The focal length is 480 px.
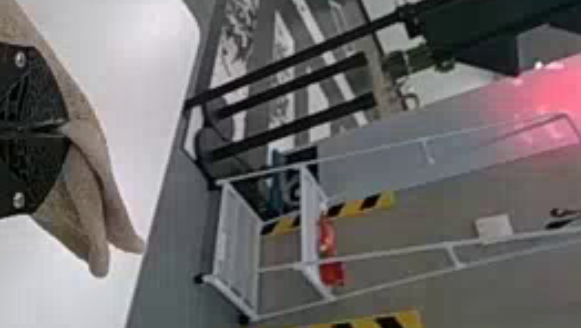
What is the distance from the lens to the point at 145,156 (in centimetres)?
60.2

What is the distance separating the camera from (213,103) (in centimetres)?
267.6

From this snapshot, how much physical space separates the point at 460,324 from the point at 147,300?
3.875ft

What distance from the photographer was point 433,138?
2296 millimetres

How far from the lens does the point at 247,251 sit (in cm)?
240.7

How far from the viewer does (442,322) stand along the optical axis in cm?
199.5

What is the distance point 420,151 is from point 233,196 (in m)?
0.958

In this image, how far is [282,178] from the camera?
2.874 m

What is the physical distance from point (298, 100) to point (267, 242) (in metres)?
2.080

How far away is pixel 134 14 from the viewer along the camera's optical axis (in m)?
0.672

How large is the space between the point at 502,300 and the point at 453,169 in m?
0.664

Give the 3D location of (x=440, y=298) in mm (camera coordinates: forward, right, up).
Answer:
(2053, 584, -530)

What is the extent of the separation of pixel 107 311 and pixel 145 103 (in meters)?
0.284

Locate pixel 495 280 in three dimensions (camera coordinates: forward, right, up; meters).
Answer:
(2.007, 0.779, -0.444)

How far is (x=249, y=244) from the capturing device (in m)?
2.445

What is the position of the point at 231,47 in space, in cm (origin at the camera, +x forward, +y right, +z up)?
(328.5, -41.5, 81.2)

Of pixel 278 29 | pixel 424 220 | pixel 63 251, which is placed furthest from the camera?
pixel 278 29

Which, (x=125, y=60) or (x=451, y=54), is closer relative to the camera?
(x=125, y=60)

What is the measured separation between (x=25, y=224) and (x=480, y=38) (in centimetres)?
195.0

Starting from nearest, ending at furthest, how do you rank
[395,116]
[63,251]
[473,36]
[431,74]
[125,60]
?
[63,251], [125,60], [473,36], [395,116], [431,74]

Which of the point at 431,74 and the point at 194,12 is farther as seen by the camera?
the point at 431,74

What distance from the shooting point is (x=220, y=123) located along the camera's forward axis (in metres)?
2.709

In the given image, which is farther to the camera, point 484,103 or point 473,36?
point 484,103
